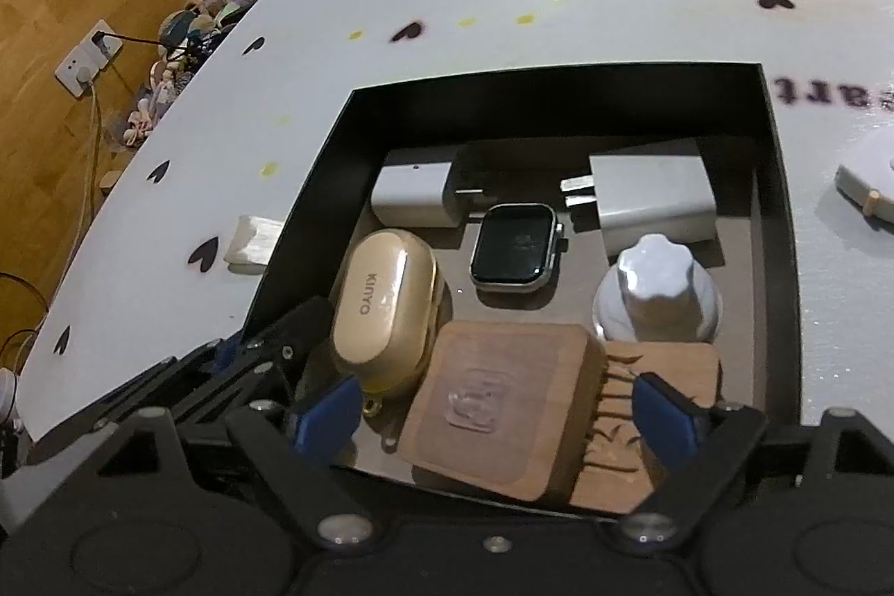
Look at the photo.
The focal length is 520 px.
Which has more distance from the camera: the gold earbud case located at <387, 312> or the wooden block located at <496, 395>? Probably the gold earbud case.
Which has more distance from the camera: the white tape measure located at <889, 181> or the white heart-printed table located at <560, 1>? Probably the white heart-printed table.
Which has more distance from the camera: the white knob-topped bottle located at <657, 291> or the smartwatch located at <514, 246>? Probably the smartwatch.
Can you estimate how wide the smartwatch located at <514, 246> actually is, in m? 0.040 m
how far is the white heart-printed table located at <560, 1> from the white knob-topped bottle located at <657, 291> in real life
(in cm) Best guess: 28.3 cm.
